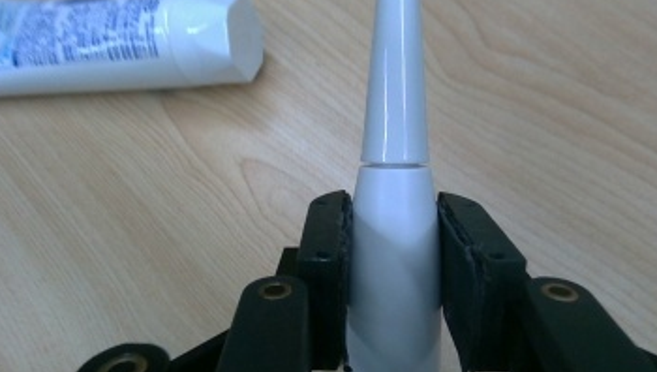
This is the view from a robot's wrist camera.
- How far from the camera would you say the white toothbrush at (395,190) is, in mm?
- around 88mm
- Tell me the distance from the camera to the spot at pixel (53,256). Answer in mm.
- around 182mm
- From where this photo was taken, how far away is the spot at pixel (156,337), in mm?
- around 165mm
